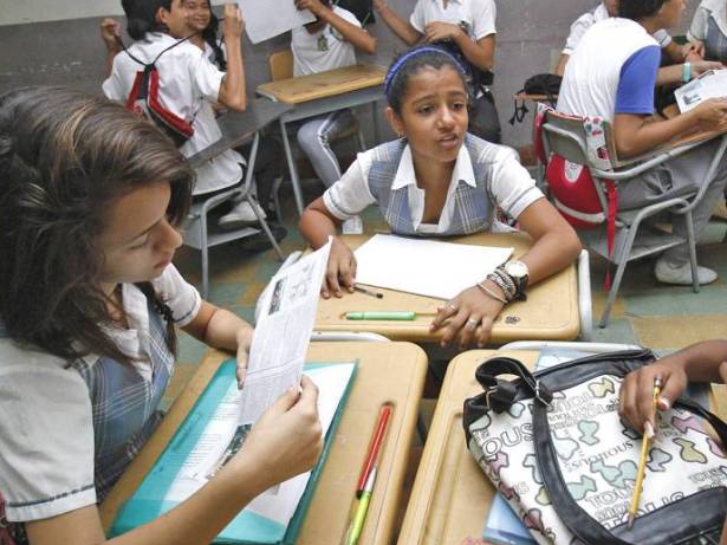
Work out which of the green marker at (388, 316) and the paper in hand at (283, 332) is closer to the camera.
The paper in hand.
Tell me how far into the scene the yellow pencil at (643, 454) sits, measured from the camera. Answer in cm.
67.2 centimetres.
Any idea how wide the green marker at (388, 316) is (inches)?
0.4 inches.
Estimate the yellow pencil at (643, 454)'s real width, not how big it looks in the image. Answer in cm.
0.7 centimetres.
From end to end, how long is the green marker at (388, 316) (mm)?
132 millimetres.
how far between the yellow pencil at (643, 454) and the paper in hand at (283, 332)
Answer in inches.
15.3 inches.
